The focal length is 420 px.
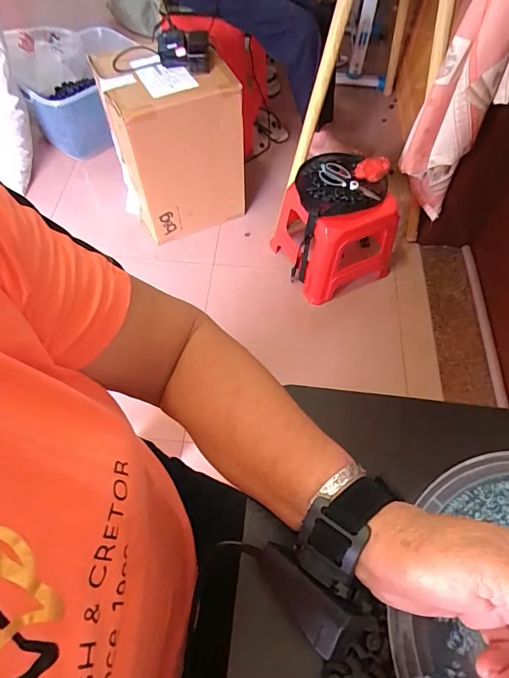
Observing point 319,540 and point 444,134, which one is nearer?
point 319,540

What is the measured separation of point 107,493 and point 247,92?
179.5 centimetres

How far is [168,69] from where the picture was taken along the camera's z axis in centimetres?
120.9

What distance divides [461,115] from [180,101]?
29.04 inches

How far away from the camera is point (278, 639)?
0.987 feet

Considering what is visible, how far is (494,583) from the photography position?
0.195 m

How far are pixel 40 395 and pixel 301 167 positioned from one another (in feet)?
3.853

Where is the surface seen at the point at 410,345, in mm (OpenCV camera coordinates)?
(464, 19, 1252)

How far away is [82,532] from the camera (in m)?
0.223

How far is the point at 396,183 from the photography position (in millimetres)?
1592

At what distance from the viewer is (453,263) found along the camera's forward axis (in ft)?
4.731

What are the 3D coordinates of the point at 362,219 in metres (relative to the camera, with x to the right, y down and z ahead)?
(0.299, -0.332, 1.164)

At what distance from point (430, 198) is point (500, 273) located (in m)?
0.321

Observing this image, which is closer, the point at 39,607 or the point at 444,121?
the point at 39,607

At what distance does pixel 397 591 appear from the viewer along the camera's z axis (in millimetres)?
227

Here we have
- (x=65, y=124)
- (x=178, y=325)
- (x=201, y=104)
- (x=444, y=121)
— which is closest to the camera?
(x=178, y=325)

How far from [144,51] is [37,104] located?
2.062 feet

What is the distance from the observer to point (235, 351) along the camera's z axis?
33.3cm

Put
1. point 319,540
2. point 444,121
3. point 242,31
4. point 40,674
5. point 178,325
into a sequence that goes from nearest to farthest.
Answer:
1. point 40,674
2. point 319,540
3. point 178,325
4. point 444,121
5. point 242,31

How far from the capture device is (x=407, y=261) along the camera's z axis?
1454mm

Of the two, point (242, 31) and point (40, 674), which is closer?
point (40, 674)

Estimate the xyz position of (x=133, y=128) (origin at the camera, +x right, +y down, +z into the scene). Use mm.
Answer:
(-321, -562, 1121)

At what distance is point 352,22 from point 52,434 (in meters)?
2.634
